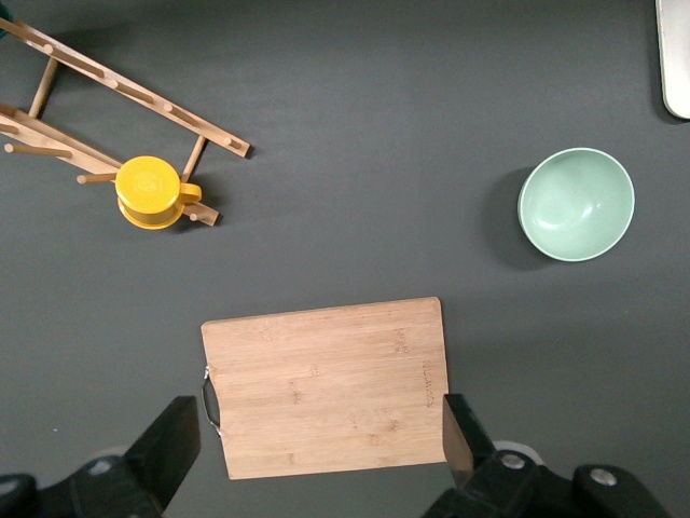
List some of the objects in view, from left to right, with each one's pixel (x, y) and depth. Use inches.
yellow mug: [151, 193]; 18.1 in
wooden cutting board: [359, 386]; 22.9 in
mint green bowl: [577, 204]; 21.1 in

